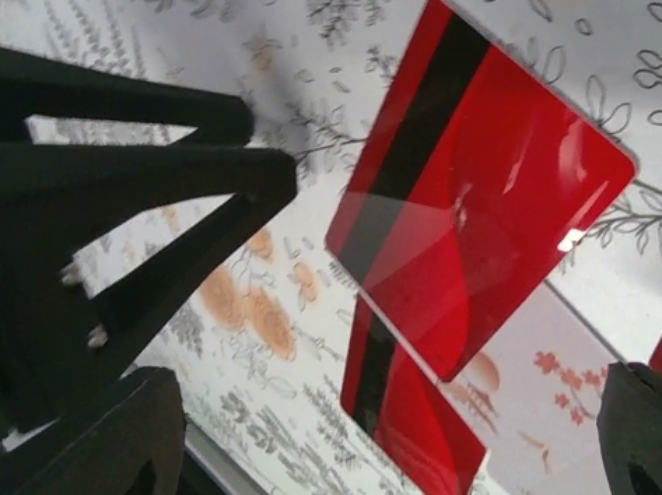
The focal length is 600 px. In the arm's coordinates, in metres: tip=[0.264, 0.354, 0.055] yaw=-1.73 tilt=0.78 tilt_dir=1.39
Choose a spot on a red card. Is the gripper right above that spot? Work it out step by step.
Red card: at (489, 178)
Going straight down, the gripper lands at: (557, 279)
Error right in the image ≈ -0.018 m
Error up in the image ≈ 0.017 m
Image right, in the arm's axes = (cos(yaw), sin(yaw)) = (cos(-1.73), sin(-1.73)) = (-0.159, -0.987)
Image up, in the arm's axes = (-sin(yaw), cos(yaw)) = (0.987, -0.159)
Move = error right · image right + error up · image up = -0.018 · (-0.159, -0.987) + 0.017 · (0.987, -0.159) = (0.020, 0.015) m
Target = tip + move = (0.264, 0.354) + (0.020, 0.015) = (0.284, 0.369) m
Distance to move = √(0.020² + 0.015²) = 0.025 m
Lined up (within 0.02 m)? 0.025 ≥ 0.02, so no
